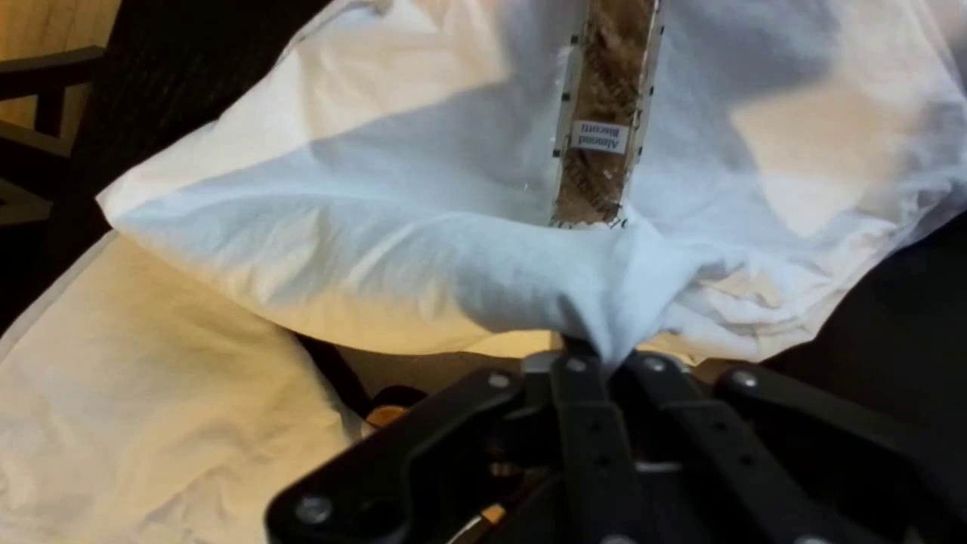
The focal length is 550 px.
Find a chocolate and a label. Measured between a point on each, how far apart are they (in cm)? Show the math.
Chocolate: at (603, 89), depth ~ 22.9 cm
Label: at (601, 137), depth ~ 23.4 cm
Gap across the image ~ 1.9 cm
Depth gap = 23.4 - 22.9 = 0.5 cm
Straight-line distance = sqrt(gap across the image**2 + depth gap**2) = sqrt(1.9**2 + 0.5**2) = 2.0 cm
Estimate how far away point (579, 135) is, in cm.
23.6
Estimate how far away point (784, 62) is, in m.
0.24
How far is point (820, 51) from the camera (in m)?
0.23
